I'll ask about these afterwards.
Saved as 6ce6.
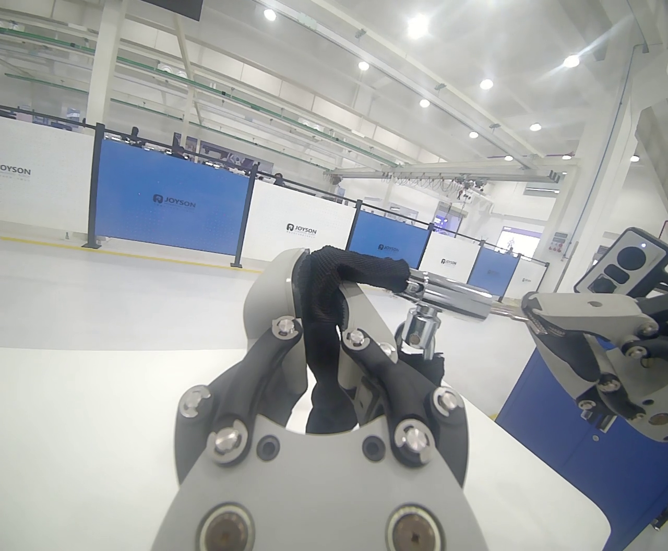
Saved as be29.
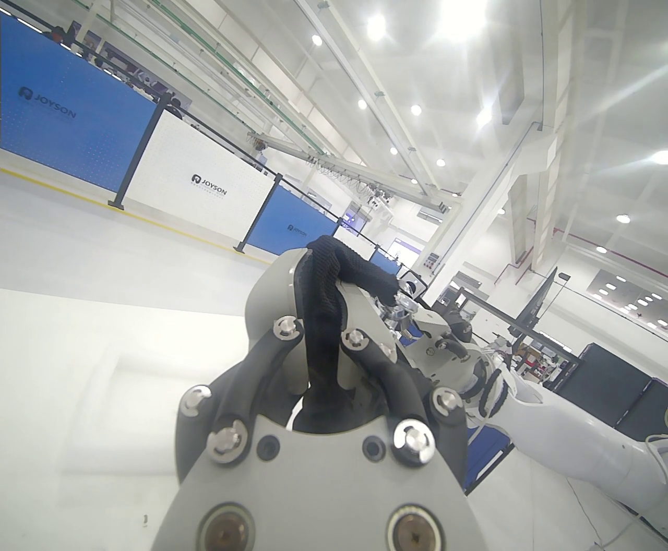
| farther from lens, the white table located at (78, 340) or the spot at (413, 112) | the spot at (413, 112) |
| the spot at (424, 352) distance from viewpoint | 23 cm |
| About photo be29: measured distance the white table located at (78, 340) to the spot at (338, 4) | 510 cm |
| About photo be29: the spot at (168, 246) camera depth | 238 cm |
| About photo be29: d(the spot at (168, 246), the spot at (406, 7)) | 433 cm |
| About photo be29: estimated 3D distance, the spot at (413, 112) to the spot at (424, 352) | 592 cm |
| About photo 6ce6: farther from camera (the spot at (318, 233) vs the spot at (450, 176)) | the spot at (450, 176) |
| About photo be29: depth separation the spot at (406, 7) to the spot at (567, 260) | 295 cm |
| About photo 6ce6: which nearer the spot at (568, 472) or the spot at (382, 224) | the spot at (568, 472) |
